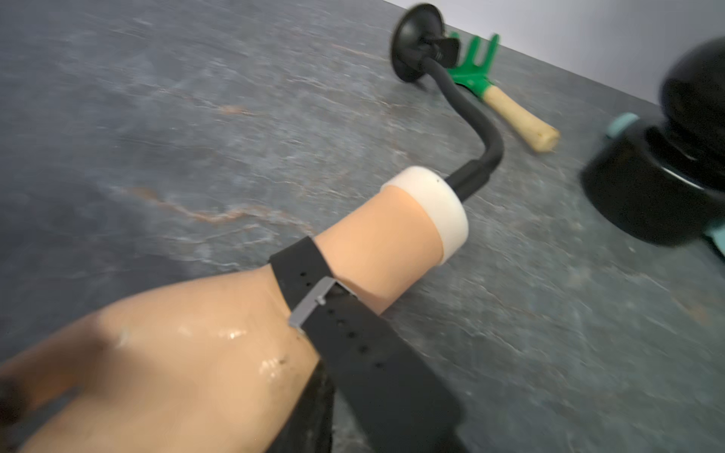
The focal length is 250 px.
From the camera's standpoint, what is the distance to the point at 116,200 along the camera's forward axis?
0.168 m

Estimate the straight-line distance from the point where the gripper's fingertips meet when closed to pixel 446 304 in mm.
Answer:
74

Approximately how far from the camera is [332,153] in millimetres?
213

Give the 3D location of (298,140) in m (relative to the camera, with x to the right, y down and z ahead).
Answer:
(-0.057, -0.064, 0.218)

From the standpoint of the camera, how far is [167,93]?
0.235 m

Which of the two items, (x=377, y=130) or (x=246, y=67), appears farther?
(x=246, y=67)

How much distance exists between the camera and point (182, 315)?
8.6 cm

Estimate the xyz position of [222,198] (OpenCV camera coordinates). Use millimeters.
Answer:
(-99, -14, 177)

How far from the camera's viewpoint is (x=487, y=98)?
26.7 centimetres

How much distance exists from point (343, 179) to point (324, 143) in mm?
42

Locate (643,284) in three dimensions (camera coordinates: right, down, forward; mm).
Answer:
(191, 41, 173)

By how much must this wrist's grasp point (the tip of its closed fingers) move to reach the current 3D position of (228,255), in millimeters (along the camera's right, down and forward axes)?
(-84, -31, 59)

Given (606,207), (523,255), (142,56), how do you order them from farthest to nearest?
(142,56) → (606,207) → (523,255)

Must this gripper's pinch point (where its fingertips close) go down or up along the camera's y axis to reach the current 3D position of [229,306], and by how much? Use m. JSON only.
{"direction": "up", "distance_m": 0.022}

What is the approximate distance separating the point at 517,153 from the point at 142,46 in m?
0.404

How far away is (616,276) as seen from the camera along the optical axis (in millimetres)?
174

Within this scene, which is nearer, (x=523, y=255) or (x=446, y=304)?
(x=446, y=304)

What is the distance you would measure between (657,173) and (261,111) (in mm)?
312

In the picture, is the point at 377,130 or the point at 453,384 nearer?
the point at 453,384

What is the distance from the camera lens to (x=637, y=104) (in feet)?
1.046

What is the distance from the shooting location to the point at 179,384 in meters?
0.077

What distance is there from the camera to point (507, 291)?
160mm

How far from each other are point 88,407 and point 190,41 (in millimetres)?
347

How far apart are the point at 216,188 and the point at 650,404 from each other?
28.3cm

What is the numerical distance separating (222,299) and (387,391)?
6.6cm

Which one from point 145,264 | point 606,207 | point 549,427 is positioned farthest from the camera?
point 606,207

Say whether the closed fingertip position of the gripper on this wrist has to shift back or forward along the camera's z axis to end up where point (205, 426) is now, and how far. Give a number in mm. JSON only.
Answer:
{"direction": "back", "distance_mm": 22}
